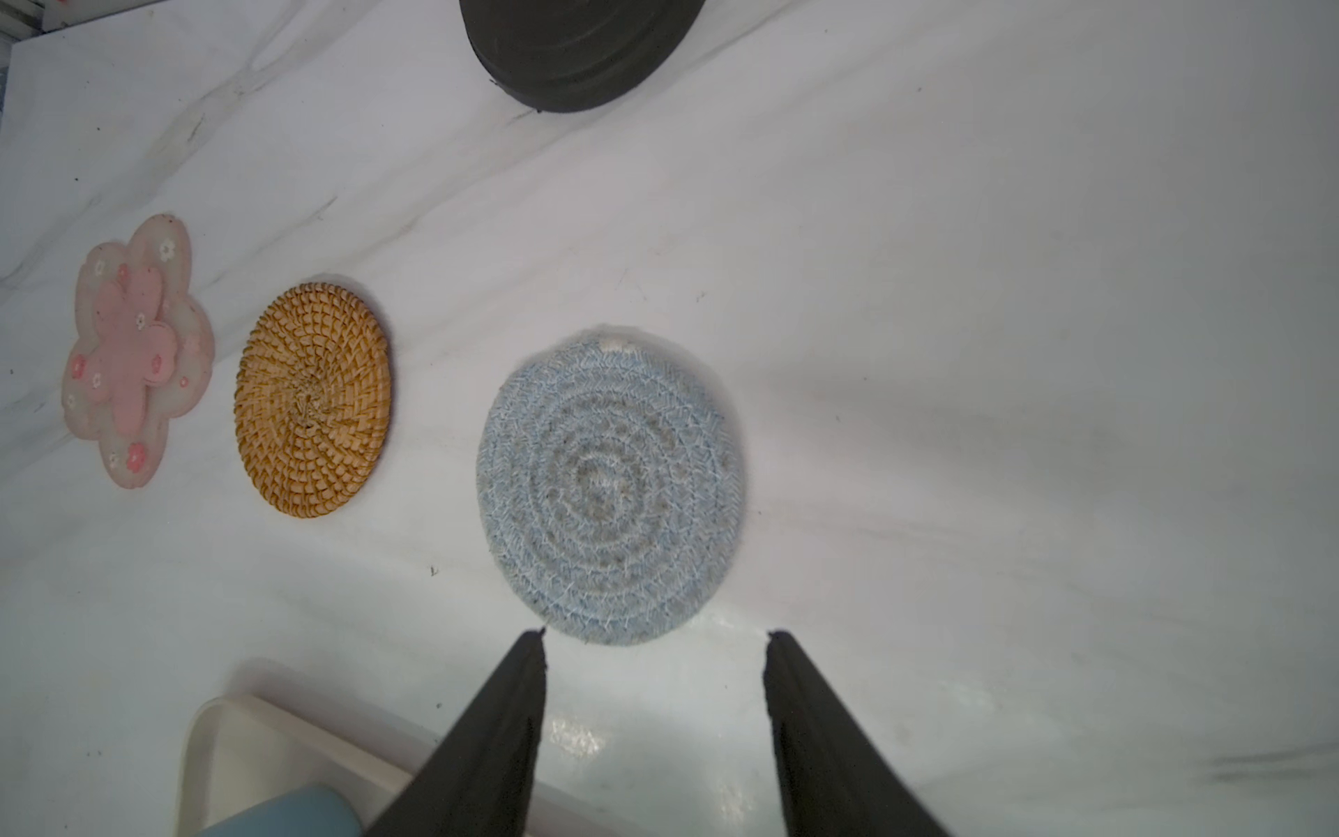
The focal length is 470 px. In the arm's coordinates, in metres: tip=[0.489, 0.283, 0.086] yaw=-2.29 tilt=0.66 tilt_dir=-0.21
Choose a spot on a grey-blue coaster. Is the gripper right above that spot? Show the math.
Grey-blue coaster: pixel (611, 469)
Going straight down, the gripper lands at: (719, 572)
Error right in the image ≈ -0.038 m
Error up in the image ≈ 0.033 m
Image right, in the arm's axes = (cos(yaw), sin(yaw)) = (cos(-2.29), sin(-2.29)) = (-0.659, -0.752)
Image up, in the arm's axes = (-sin(yaw), cos(yaw)) = (0.752, -0.659)
Move = error right × image right + error up × image up = -0.038 × (-0.659, -0.752) + 0.033 × (0.752, -0.659) = (0.050, 0.007) m
New position = tip + move = (0.489, 0.283) + (0.050, 0.007) = (0.539, 0.290) m
Length of the move = √(0.050² + 0.007²) = 0.050 m
Lined up (within 0.02 m)? 0.050 ≥ 0.02, so no
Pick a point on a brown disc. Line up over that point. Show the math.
Brown disc: pixel (314, 373)
Going straight down, the gripper lands at: (719, 572)
Error right in the image ≈ -0.196 m
Error up in the image ≈ 0.073 m
Image right, in the arm's axes = (cos(yaw), sin(yaw)) = (cos(-2.29), sin(-2.29)) = (-0.659, -0.752)
Image up, in the arm's axes = (-sin(yaw), cos(yaw)) = (0.752, -0.659)
Move = error right × image right + error up × image up = -0.196 × (-0.659, -0.752) + 0.073 × (0.752, -0.659) = (0.184, 0.099) m
New position = tip + move = (0.489, 0.283) + (0.184, 0.099) = (0.673, 0.382) m
Length of the move = √(0.184² + 0.099²) = 0.209 m
Lined up to begin with (within 0.02 m)? 0.209 ≥ 0.02, so no
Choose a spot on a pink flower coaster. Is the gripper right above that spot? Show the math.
Pink flower coaster: pixel (141, 358)
Going straight down, the gripper lands at: (719, 572)
Error right in the image ≈ -0.352 m
Error up in the image ≈ 0.091 m
Image right, in the arm's axes = (cos(yaw), sin(yaw)) = (cos(-2.29), sin(-2.29)) = (-0.659, -0.752)
Image up, in the arm's axes = (-sin(yaw), cos(yaw)) = (0.752, -0.659)
Move = error right × image right + error up × image up = -0.352 × (-0.659, -0.752) + 0.091 × (0.752, -0.659) = (0.300, 0.205) m
New position = tip + move = (0.489, 0.283) + (0.300, 0.205) = (0.789, 0.488) m
Length of the move = √(0.300² + 0.205²) = 0.363 m
Lined up (within 0.02 m)? 0.363 ≥ 0.02, so no
